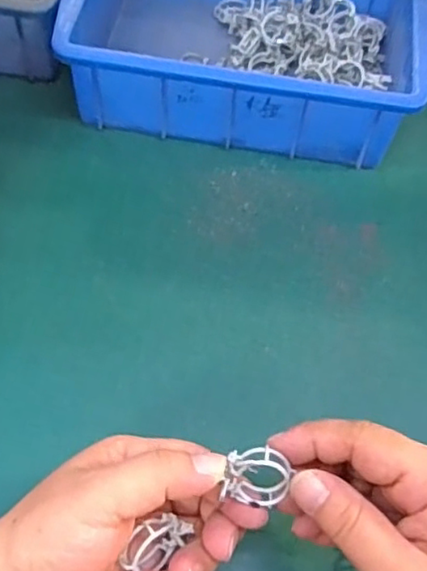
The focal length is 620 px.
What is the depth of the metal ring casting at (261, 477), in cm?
25.9
